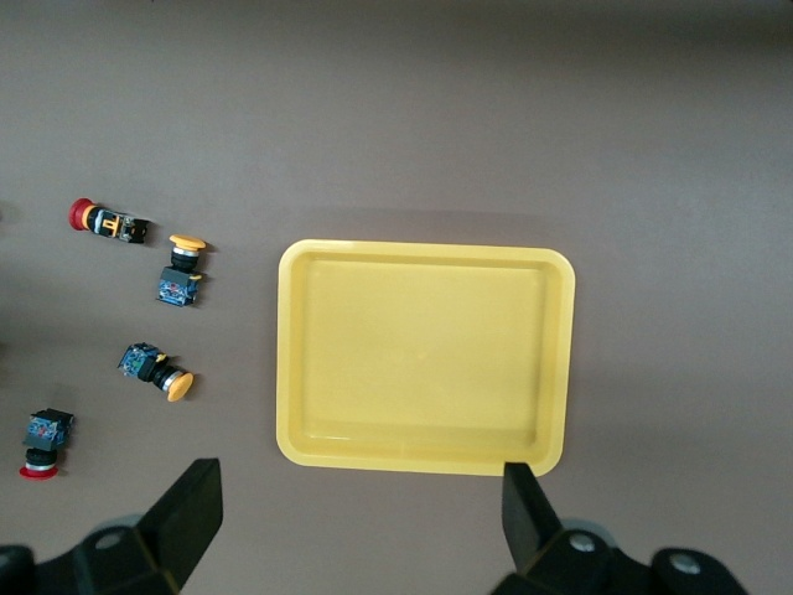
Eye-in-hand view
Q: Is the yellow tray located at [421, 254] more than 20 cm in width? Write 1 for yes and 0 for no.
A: 1
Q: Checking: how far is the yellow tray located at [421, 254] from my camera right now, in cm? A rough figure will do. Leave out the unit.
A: 54
